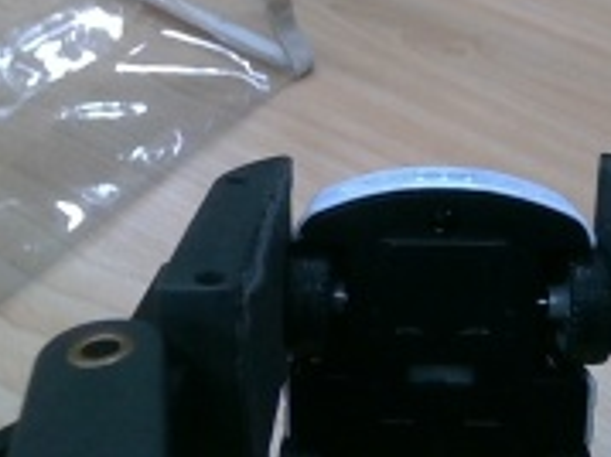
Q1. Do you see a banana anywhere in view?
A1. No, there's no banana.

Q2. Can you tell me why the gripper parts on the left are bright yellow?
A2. They aren't yellow; they're black.

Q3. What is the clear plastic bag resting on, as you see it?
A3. A wooden surface

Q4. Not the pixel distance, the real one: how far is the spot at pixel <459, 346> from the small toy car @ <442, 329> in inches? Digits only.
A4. 0.1

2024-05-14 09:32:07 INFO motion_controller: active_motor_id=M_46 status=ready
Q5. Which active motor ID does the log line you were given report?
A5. M_46

